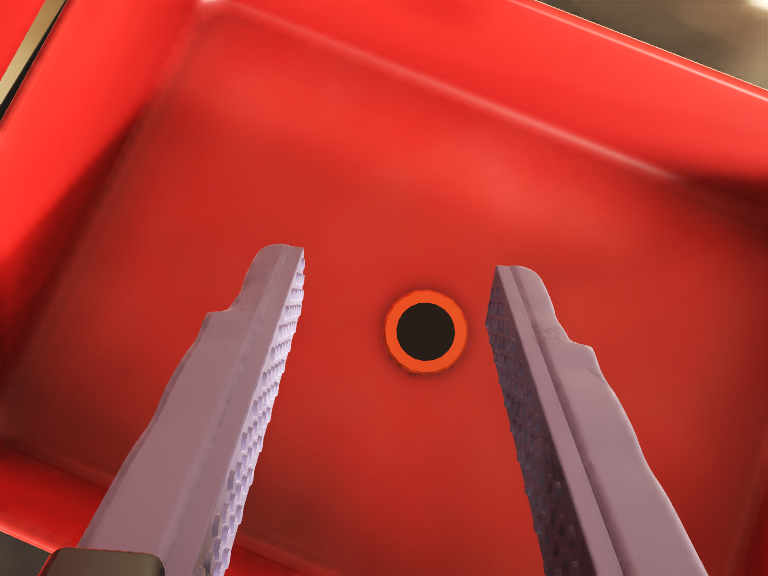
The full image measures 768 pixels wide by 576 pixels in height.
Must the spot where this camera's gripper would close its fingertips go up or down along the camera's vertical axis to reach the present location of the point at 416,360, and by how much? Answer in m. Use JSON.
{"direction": "down", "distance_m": 0.027}

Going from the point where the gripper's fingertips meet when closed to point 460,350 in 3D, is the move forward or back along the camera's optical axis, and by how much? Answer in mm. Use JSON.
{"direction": "forward", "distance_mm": 80}

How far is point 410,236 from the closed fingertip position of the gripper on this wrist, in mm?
92

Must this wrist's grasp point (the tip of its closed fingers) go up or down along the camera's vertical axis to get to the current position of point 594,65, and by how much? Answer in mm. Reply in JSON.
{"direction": "up", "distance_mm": 72}

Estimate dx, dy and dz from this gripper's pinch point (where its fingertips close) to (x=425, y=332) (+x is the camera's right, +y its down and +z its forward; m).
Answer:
(0.012, 0.017, 0.080)

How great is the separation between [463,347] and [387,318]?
0.099ft

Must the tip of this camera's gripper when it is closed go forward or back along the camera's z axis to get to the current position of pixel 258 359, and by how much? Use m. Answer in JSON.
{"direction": "back", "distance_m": 0.052}

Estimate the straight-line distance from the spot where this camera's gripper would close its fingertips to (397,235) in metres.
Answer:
0.092

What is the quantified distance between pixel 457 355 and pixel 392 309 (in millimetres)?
30

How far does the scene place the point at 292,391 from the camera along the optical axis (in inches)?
9.72

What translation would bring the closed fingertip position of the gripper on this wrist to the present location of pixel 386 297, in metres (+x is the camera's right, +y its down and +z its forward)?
(-0.002, 0.004, 0.086)

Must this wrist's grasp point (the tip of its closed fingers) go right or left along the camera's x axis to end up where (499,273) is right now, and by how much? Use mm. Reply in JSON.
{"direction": "right", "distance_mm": 24}

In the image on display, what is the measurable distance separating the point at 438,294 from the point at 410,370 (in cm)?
3.0

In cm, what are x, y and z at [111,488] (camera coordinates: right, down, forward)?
(-3.5, 2.6, 8.5)

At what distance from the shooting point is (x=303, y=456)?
0.243 m

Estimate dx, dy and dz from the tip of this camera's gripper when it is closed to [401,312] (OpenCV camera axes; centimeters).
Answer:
(0.3, 1.0, 8.2)

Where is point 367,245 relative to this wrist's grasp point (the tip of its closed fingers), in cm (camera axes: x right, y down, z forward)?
(-1.0, -1.6, 8.9)

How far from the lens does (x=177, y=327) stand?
25.0 centimetres

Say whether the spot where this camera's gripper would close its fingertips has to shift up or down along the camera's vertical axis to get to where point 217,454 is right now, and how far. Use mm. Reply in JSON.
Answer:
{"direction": "down", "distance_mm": 24}

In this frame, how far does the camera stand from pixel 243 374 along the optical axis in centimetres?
11.2
